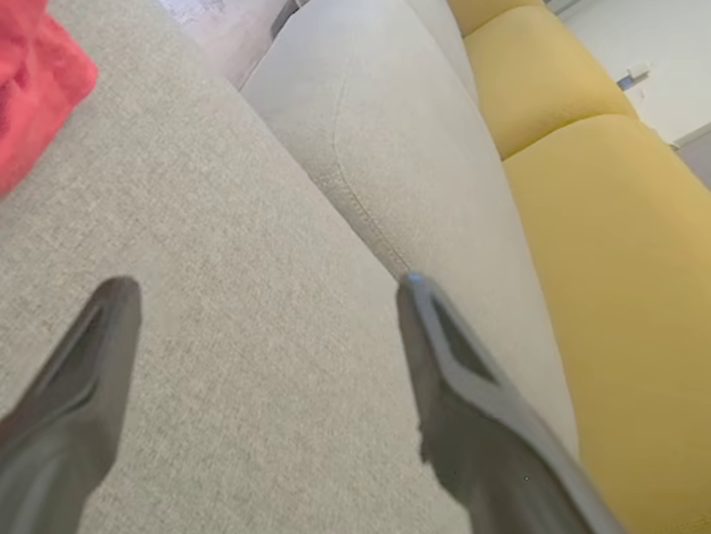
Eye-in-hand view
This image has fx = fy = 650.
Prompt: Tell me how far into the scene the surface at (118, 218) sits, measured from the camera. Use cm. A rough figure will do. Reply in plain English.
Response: Estimated at 23 cm.

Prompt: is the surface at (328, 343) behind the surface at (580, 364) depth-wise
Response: no

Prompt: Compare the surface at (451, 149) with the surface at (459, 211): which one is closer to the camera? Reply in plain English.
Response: That would be the surface at (459, 211).

